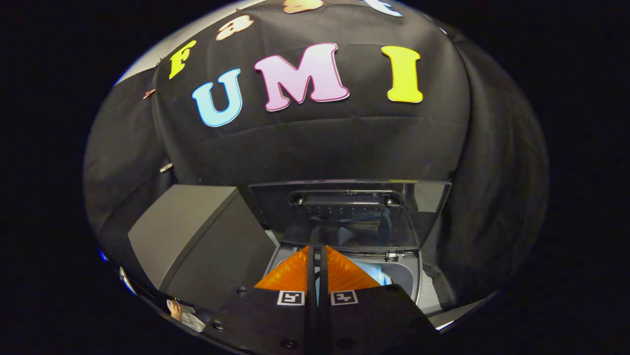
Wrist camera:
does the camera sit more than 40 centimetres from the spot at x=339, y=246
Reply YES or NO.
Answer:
NO
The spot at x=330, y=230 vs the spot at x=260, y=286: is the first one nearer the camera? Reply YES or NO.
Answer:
NO
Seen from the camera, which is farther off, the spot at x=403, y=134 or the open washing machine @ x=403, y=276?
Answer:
spot at x=403, y=134
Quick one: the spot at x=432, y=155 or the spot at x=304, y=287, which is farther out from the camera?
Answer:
spot at x=432, y=155
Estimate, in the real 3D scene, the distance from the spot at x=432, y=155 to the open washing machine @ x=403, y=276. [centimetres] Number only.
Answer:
69.8
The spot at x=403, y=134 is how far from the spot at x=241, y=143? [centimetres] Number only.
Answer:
79.6
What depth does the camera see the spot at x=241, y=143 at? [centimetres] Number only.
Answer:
74.9
